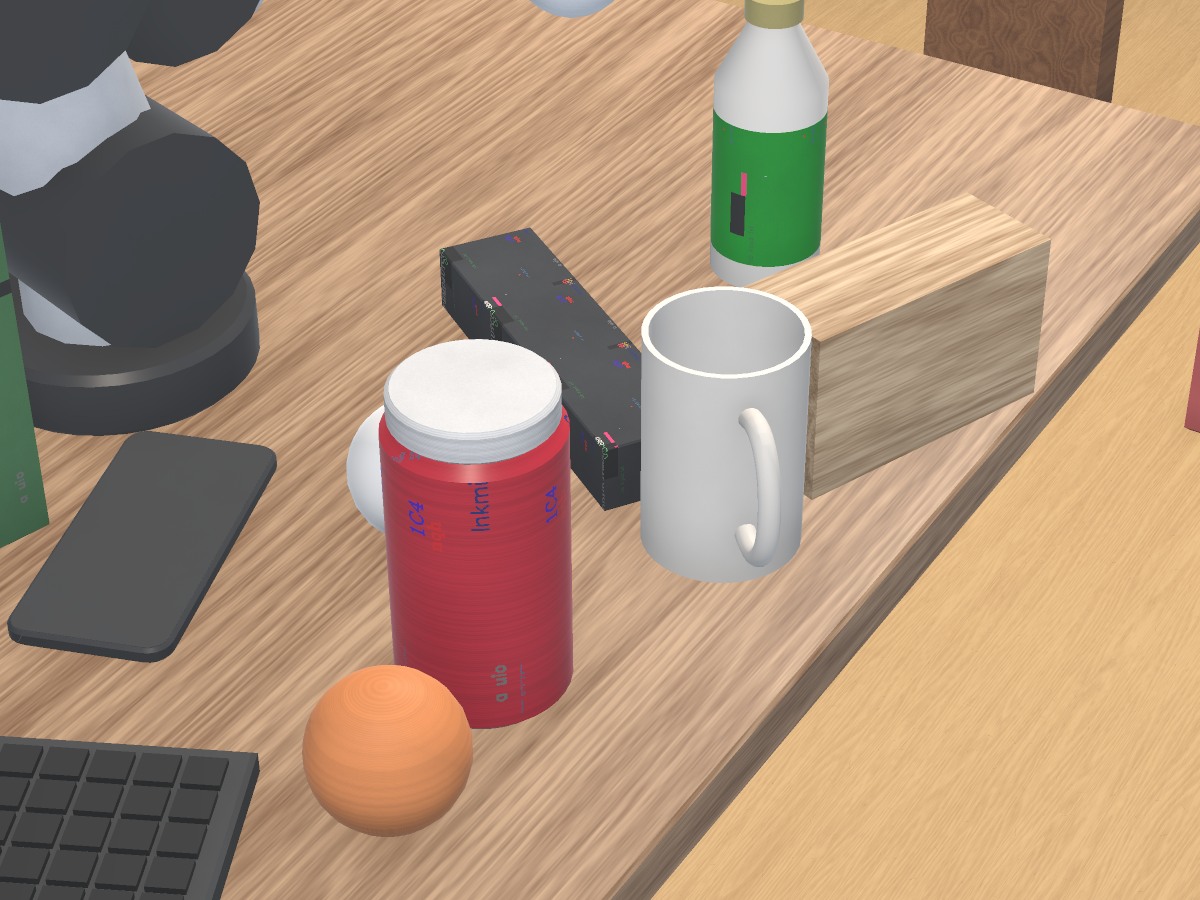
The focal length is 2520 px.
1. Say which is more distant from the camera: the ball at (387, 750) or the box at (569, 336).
the box
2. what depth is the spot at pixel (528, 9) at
63.2 in
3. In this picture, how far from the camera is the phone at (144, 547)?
44.6 in
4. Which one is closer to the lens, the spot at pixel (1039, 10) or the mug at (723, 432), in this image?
the mug at (723, 432)
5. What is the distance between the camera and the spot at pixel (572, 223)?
54.5 in
